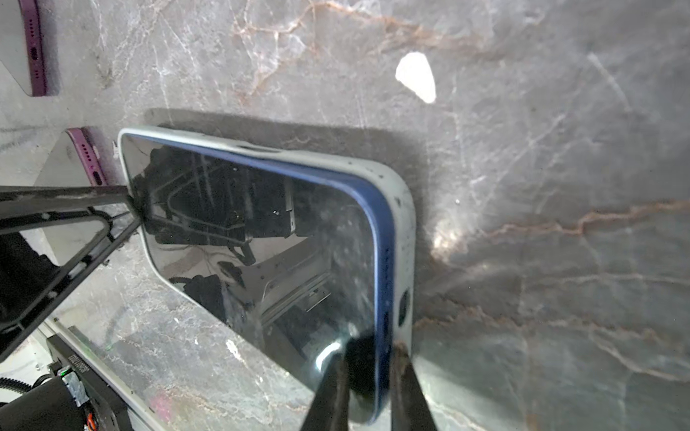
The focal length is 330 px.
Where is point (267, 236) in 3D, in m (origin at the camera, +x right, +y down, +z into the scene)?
(-0.024, 0.006, 0.108)

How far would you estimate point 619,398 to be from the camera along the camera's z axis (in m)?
0.074

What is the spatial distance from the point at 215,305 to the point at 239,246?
3.9 centimetres

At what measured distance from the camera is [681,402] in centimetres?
6.6

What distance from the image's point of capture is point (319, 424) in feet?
0.241

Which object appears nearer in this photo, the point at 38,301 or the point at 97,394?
the point at 38,301

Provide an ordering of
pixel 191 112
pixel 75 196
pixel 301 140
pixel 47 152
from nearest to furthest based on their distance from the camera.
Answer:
1. pixel 301 140
2. pixel 191 112
3. pixel 75 196
4. pixel 47 152

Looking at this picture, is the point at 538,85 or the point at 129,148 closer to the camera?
the point at 538,85

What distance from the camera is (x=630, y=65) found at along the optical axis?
0.176 feet

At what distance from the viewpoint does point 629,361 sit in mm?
70

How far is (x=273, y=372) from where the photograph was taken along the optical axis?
16.3cm

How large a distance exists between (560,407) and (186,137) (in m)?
0.141

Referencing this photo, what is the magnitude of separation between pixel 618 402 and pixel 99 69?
0.245 m

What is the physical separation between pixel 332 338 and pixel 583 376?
0.207 ft

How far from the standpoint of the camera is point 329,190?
0.084m

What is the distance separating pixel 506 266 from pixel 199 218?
109 millimetres

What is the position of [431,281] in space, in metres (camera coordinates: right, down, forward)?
(0.025, 0.017, 0.094)

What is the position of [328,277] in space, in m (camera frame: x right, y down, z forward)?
(-0.004, 0.015, 0.094)

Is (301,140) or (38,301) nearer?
(301,140)

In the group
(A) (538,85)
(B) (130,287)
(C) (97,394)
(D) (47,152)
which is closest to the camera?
(A) (538,85)

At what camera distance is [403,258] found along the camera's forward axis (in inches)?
3.40

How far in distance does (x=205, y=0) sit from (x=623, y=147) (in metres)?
0.131

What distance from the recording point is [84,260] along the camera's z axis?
17.0 centimetres
